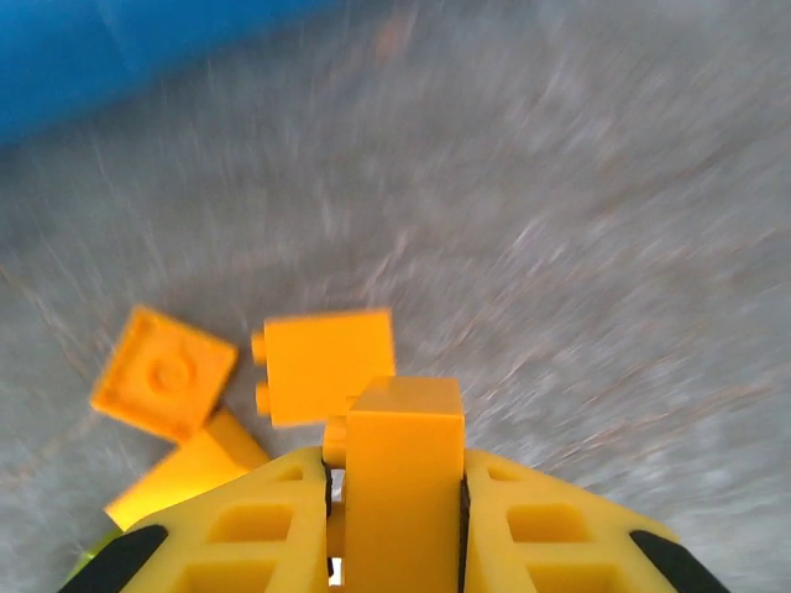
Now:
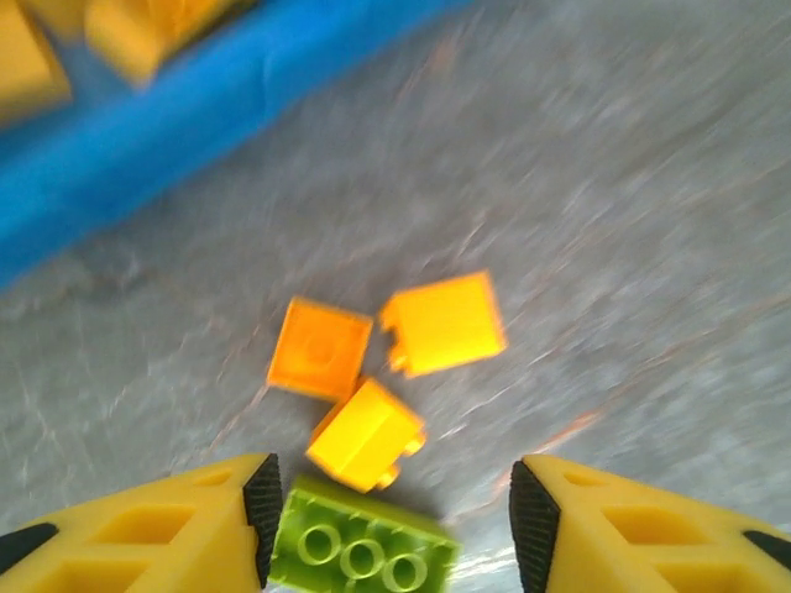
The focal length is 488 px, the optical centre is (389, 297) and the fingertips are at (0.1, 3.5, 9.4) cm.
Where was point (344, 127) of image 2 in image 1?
[252, 104]
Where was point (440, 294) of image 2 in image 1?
[325, 331]
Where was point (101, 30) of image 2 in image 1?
out of view
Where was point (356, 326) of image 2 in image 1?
[216, 354]
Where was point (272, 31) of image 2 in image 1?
out of view
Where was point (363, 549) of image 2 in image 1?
out of view
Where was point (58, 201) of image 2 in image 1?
out of view
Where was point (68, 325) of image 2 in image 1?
out of view
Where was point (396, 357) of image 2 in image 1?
[262, 398]
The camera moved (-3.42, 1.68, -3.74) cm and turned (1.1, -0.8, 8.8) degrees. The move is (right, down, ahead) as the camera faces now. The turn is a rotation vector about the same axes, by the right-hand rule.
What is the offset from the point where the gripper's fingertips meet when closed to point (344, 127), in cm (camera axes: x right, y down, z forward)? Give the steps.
Same point in image 1: (252, 104)
Lens distortion: small
Corrected for the turn = (252, 104) rotated by (-1.1, 0.8, -8.8) degrees = (233, 138)
Shift in x = 233 - 344 = -111 px
Pixels from centre = 233 - 389 = -156 px
Depth = (focal length · move right - pixels from centre · move ahead) / shift = (488 · (-3.42) - (-156) · (-3.74)) / (-111) = (-1668.96 - 583.44) / (-111) = -2252.4 / (-111) = 20.3 cm
Right of the camera = (x - centre x) · depth / focal length = (344 - 389) · 20.3 / 488 = -1.9 cm
Down from the camera = (y - centre y) · depth / focal length = (127 - 297) · 20.3 / 488 = -7.1 cm
From the fingertips = (right, down, depth) - fingertips = (-1.9, -7.1, 20.3) - (0.1, 3.5, 9.4) = (-2.0, -10.6, 10.9) cm
If I closed now, would that point be between the fingertips? no
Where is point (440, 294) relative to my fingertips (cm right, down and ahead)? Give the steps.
Same point in image 1: (325, 331)
Lens distortion: small
Corrected for the turn = (325, 331) rotated by (-1.1, 0.8, -8.8) degrees = (338, 349)
Shift in x = 338 - 440 = -102 px
Pixels from centre = 338 - 389 = -51 px
Depth = (focal length · move right - pixels from centre · move ahead) / shift = (488 · (-3.42) - (-51) · (-3.74)) / (-102) = (-1668.96 - 190.74) / (-102) = -1859.7 / (-102) = 18.2 cm
Right of the camera = (x - centre x) · depth / focal length = (440 - 389) · 18.2 / 488 = 1.9 cm
Down from the camera = (y - centre y) · depth / focal length = (294 - 297) · 18.2 / 488 = -0.1 cm
From the fingertips = (right, down, depth) - fingertips = (1.9, -0.1, 18.2) - (0.1, 3.5, 9.4) = (1.8, -3.6, 8.8) cm
If I closed now, would that point be between the fingertips? no
